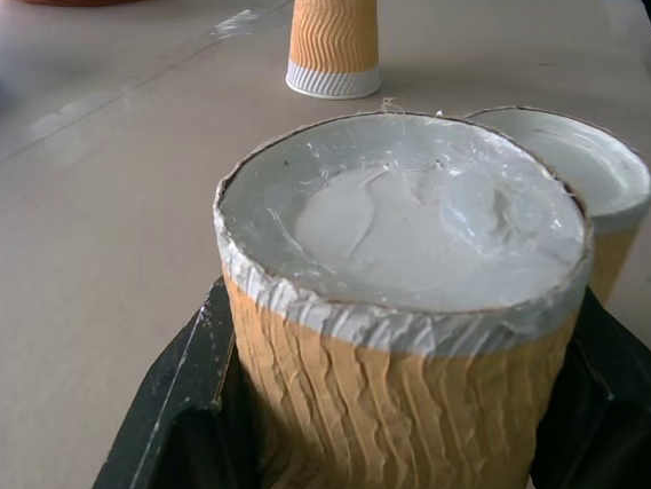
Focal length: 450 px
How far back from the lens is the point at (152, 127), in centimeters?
29.0 cm
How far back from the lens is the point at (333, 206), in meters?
0.069 m
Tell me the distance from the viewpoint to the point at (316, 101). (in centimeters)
32.4 cm
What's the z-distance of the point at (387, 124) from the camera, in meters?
0.081 m
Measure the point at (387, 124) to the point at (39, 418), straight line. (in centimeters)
14.6 cm
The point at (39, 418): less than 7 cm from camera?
no
